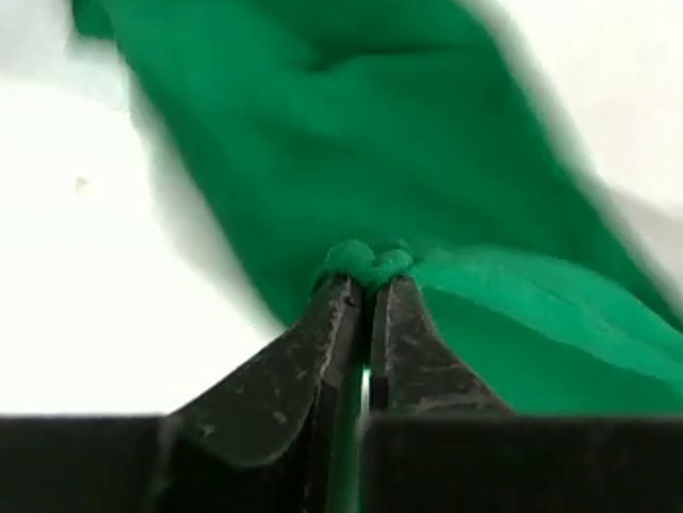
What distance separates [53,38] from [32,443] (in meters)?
0.30

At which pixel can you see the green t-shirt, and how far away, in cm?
(318, 99), 33.0 cm

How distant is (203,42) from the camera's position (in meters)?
0.31

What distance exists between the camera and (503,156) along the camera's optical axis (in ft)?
1.27

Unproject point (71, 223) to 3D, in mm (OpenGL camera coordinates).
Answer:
(-118, 15, -349)

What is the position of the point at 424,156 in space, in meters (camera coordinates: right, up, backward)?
(0.040, 0.047, -0.361)

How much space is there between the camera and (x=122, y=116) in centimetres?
33.2

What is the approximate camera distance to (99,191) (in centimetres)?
34.6

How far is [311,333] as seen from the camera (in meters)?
0.11

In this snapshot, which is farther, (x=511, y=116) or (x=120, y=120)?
(x=511, y=116)

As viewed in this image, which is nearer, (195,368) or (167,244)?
(167,244)

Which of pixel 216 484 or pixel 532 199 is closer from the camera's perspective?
pixel 216 484

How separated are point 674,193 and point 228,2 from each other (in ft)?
1.01

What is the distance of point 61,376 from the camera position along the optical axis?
0.39 metres

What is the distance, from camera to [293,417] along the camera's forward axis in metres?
0.08

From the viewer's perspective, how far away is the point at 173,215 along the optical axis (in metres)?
0.36

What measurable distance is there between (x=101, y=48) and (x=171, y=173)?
2.50 inches

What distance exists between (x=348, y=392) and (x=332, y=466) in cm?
2.4
